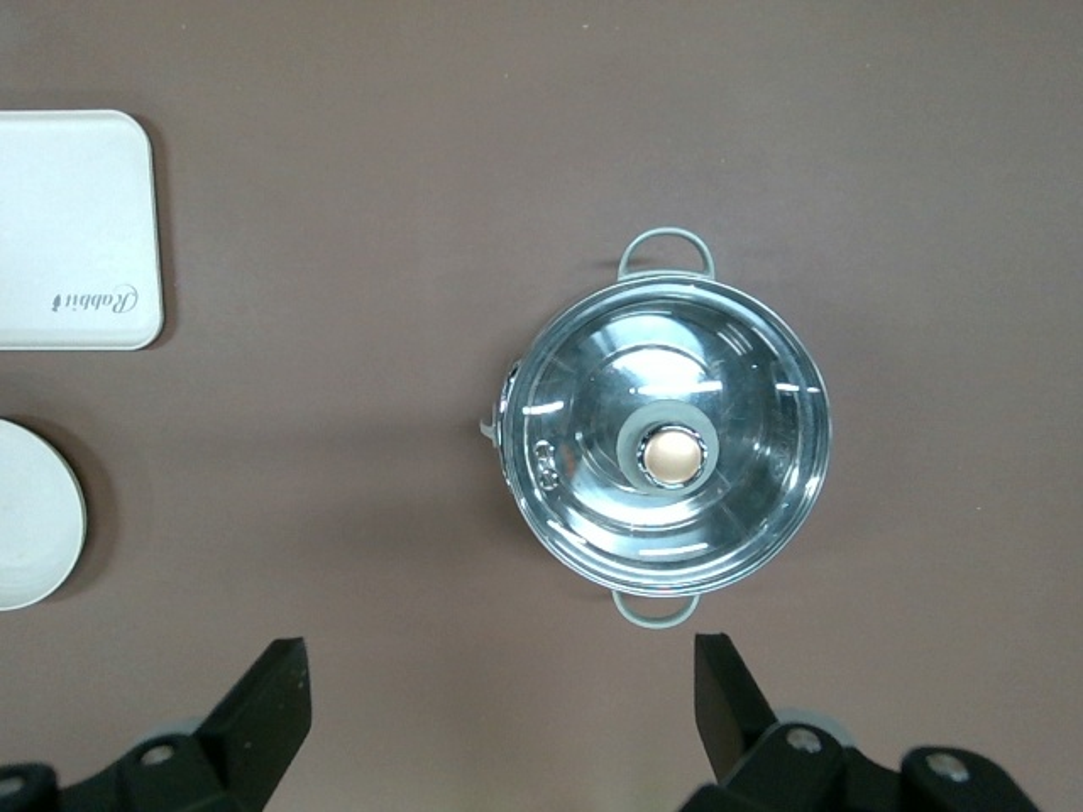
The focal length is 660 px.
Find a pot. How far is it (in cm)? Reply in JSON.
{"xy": [667, 442], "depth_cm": 43.3}
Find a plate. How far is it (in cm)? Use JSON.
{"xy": [32, 513], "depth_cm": 64.8}
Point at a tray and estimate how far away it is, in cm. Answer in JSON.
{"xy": [75, 229], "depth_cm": 62.0}
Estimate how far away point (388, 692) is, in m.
0.664
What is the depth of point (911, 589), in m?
0.618
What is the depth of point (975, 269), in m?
0.578
